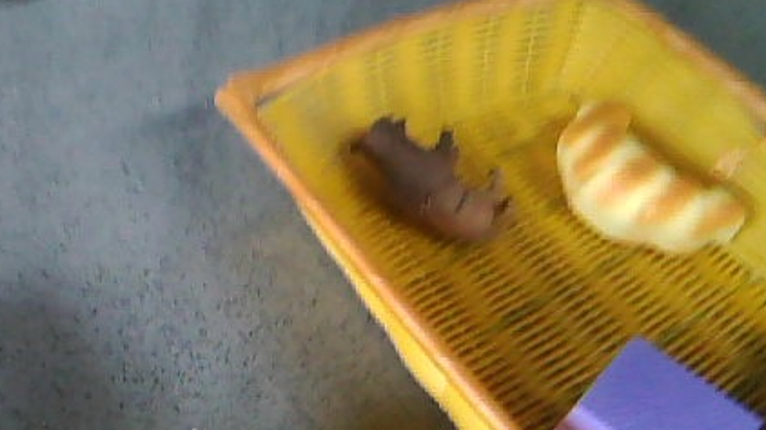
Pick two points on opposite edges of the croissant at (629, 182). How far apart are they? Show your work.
Physical size ≈ 9.8 cm
Edge pixels: (565, 130), (702, 243)
Apparent size = √((702 − 565)² + (243 − 130)²) = 178 px
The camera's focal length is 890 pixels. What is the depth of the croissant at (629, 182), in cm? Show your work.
Depth = focal length × physical size / apparent size = 890 × 9.8 / 178 = 49.0 cm
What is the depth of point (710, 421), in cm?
36.2
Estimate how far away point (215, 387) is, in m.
0.417
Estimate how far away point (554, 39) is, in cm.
52.2
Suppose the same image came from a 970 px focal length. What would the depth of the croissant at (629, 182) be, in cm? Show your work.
Depth = focal length × physical size / apparent size = 970 × 9.8 / 178 = 53.4 cm
